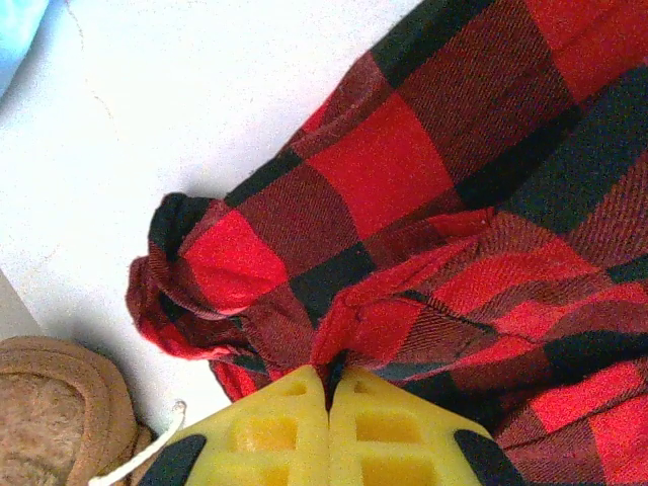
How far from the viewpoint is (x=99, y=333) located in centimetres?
28.1

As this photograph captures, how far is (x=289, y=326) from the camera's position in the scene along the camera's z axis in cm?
17.5

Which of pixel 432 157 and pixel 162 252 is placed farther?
pixel 162 252

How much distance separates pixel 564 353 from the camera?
15.2 cm

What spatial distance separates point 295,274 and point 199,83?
0.094 meters

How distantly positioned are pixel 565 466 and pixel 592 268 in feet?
0.334

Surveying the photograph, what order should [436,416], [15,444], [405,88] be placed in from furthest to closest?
1. [15,444]
2. [405,88]
3. [436,416]

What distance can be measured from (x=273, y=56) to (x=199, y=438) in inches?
5.60

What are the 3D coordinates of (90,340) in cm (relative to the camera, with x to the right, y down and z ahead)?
(-17.1, 7.2, 28.9)

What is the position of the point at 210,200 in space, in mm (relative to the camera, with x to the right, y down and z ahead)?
(-52, -19, 181)

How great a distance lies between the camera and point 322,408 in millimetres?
71

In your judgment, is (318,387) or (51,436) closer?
(318,387)

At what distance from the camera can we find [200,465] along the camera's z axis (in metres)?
0.056

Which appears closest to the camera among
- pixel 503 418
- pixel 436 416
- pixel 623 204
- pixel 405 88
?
pixel 436 416

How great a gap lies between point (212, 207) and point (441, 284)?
0.338ft

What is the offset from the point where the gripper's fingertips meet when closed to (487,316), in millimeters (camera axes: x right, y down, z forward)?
(48, -13, 26)

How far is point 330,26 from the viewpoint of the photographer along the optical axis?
146mm

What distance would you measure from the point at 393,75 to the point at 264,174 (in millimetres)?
57

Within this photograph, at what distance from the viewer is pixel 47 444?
8.91 inches

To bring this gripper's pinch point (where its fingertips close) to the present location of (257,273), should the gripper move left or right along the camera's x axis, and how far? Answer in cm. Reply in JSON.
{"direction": "left", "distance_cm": 3.0}

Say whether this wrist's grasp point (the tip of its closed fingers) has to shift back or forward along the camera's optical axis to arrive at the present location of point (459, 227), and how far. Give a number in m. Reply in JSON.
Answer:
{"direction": "forward", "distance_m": 0.035}

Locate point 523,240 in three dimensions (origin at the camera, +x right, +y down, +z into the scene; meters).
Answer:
(0.054, -0.001, 0.107)

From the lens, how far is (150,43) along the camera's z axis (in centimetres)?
17.6

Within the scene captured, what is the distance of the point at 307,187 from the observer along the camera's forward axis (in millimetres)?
146

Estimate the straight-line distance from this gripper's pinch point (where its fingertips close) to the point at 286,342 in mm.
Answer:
87

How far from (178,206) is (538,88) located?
147mm

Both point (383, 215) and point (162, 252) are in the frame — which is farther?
point (162, 252)
